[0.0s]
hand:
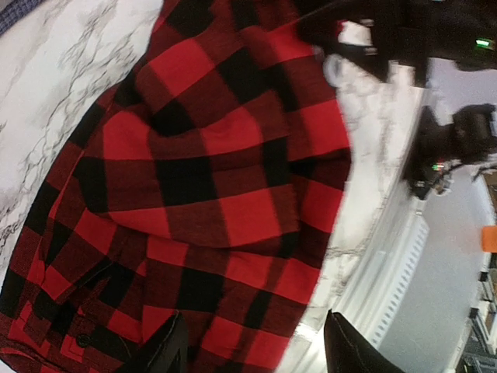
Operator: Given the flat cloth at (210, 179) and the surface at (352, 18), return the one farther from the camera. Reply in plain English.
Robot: Comparing how far the flat cloth at (210, 179) and the surface at (352, 18) are from the camera, the farther is the flat cloth at (210, 179).
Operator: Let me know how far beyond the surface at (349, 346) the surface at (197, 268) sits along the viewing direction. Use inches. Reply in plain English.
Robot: The difference in camera distance, the surface at (197, 268) minus the surface at (349, 346), is 5.6 inches.
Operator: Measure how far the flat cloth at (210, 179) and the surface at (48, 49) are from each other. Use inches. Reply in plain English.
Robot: The straight-line distance between the flat cloth at (210, 179) and the surface at (48, 49) is 8.4 inches.
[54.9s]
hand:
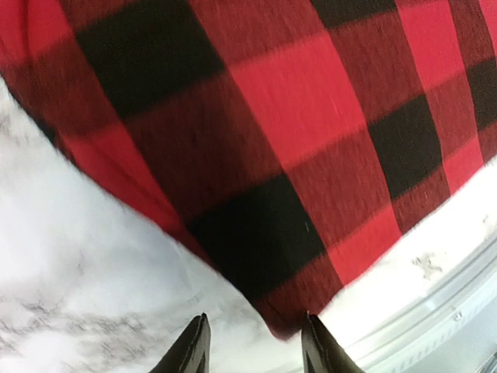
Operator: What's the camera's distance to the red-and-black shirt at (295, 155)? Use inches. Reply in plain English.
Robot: The camera depth at the red-and-black shirt at (295, 155) is 3.7 inches.
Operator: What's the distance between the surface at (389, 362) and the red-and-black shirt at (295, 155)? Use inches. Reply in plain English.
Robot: Measured point to point, the surface at (389, 362) and the red-and-black shirt at (295, 155) are 8.2 inches apart.
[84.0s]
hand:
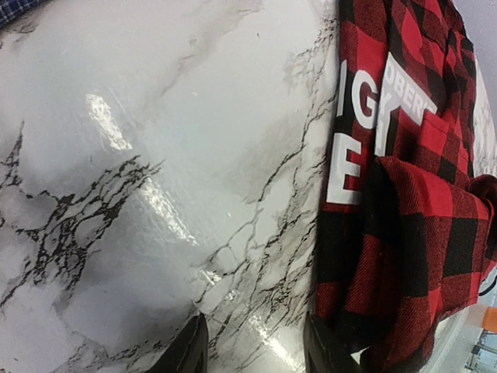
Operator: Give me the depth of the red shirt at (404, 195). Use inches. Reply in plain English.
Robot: Relative to the camera, the red shirt at (404, 195) sits at a depth of 4.5 inches.
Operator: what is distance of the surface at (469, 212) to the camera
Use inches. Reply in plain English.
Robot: The surface at (469, 212) appears at a camera distance of 5.3 inches.
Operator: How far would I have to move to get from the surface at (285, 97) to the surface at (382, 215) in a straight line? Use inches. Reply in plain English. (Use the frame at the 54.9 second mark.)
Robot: The distance of the surface at (285, 97) from the surface at (382, 215) is about 2.7 inches.
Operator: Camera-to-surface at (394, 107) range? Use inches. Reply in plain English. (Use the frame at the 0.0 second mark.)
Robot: The surface at (394, 107) appears at a camera distance of 14.5 inches.
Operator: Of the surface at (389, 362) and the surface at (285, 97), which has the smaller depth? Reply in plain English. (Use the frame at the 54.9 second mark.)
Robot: Of the surface at (389, 362) and the surface at (285, 97), the camera is closer to the surface at (285, 97).
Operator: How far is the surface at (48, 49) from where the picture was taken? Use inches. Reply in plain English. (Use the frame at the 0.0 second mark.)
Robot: The estimated depth of the surface at (48, 49) from the camera is 6.9 inches.
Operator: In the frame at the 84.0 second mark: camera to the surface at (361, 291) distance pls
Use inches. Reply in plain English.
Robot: The camera is separated from the surface at (361, 291) by 4.5 inches.
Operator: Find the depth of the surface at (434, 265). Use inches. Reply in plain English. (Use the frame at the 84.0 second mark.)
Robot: Along the camera's viewing axis, the surface at (434, 265) is 4.3 inches out.
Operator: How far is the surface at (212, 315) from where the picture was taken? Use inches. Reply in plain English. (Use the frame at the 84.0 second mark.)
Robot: The camera's distance to the surface at (212, 315) comes out to 4.3 inches.
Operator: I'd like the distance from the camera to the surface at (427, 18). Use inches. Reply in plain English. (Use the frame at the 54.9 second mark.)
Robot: The surface at (427, 18) sits 3.3 inches from the camera.
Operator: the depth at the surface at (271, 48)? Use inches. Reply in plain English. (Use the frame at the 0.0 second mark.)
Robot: The surface at (271, 48) is at a depth of 7.0 inches.
